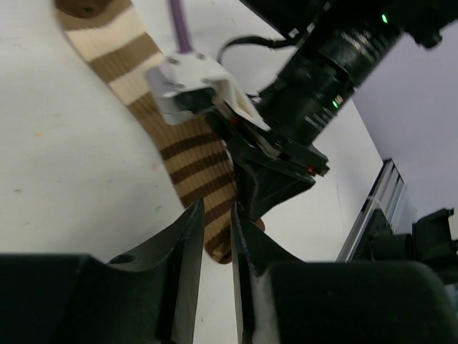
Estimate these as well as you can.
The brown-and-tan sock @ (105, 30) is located 8 in from the end effector's fingertips.
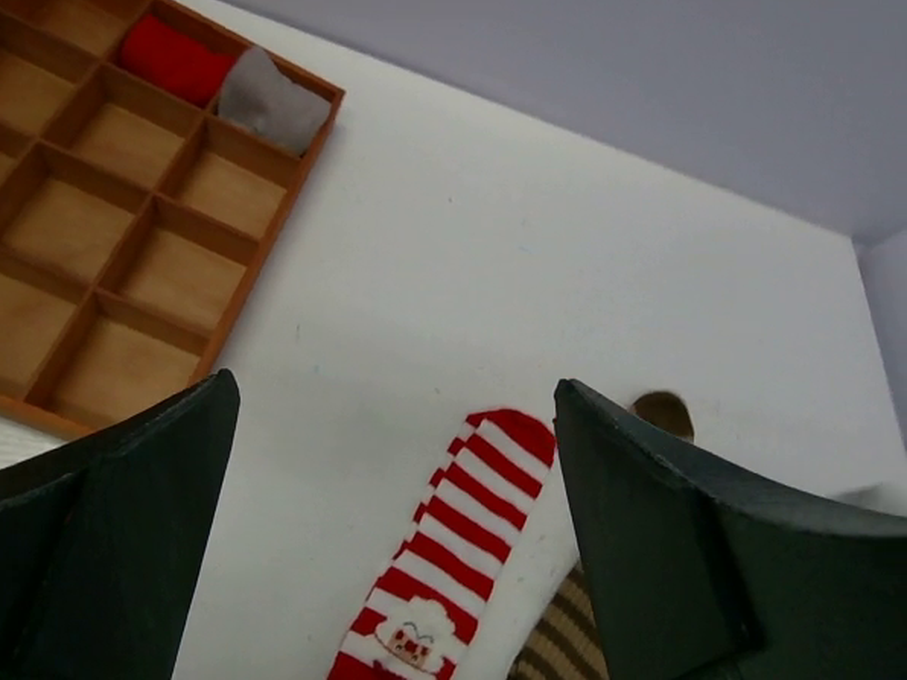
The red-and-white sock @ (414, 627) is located 13 in from the end effector's fingertips.
